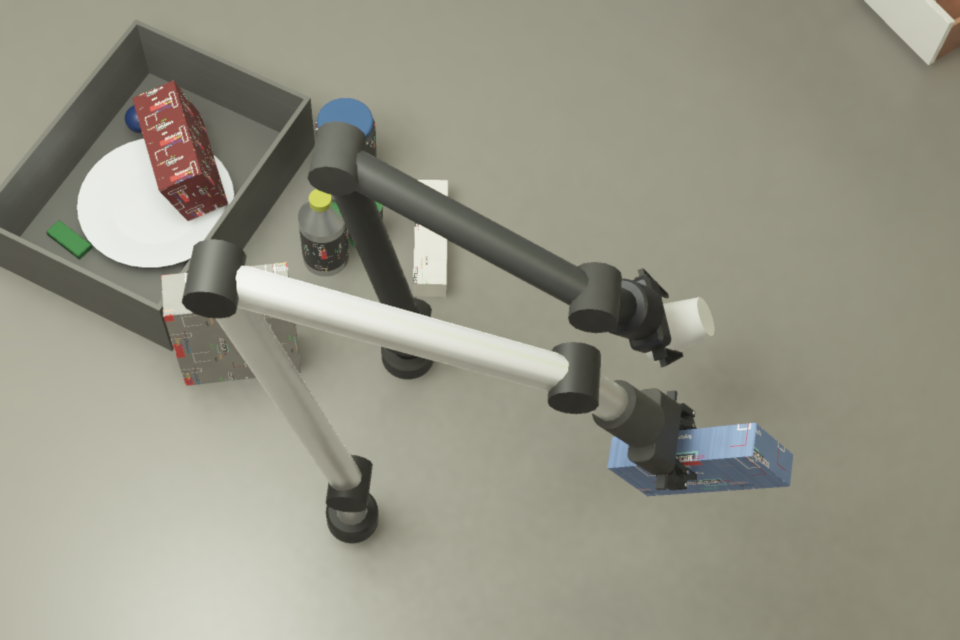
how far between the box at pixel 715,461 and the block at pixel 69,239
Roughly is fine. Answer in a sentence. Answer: I get 1.0 meters.
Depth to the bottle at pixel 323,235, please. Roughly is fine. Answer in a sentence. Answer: That's 2.0 meters.
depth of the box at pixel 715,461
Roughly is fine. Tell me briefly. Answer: Looks like 1.6 meters.
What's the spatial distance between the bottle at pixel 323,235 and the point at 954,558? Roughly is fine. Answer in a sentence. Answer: It comes to 1.0 meters.
